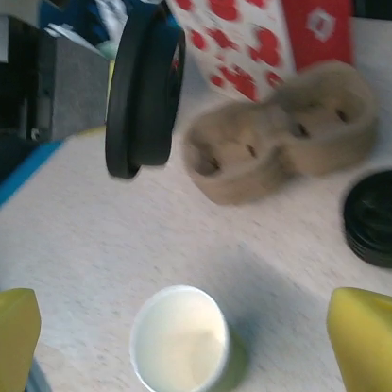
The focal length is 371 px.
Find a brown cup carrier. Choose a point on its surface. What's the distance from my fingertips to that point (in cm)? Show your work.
Where the fingertips would meet: at (182, 306), depth ≈ 9.3 cm
Brown cup carrier: at (279, 132), depth ≈ 40.4 cm
Ahead = object depth − fingertip depth = 40.4 − 9.3 = 31.1 cm
Right of the fingertips ≈ 11.1 cm
Down from the fingertips ≈ -7.4 cm
Straight-line distance = √(ahead² + right² + down²) = √(31.1² + 11.1² + (-7.4)²) = 33.8 cm
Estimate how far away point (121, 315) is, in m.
0.467
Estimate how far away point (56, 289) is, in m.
0.537
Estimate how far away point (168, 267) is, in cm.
47.7
